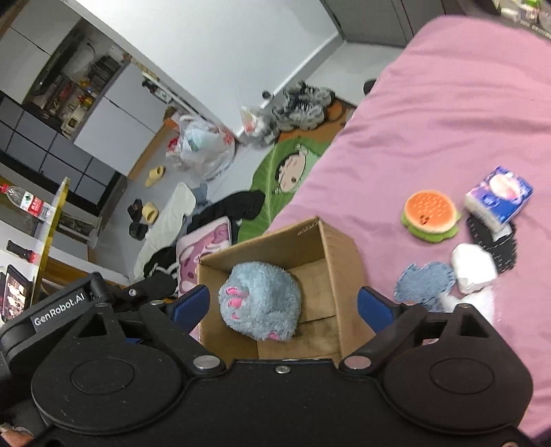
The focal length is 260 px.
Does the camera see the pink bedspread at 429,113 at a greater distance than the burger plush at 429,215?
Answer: yes
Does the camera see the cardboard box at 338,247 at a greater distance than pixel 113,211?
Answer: no
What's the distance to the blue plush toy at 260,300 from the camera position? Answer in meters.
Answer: Depth: 0.256 m.
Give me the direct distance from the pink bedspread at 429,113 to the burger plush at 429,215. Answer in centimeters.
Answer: Roughly 16.1 cm in a straight line.
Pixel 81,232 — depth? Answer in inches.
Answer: 83.8 in from the camera.
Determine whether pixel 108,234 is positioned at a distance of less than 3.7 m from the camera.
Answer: yes
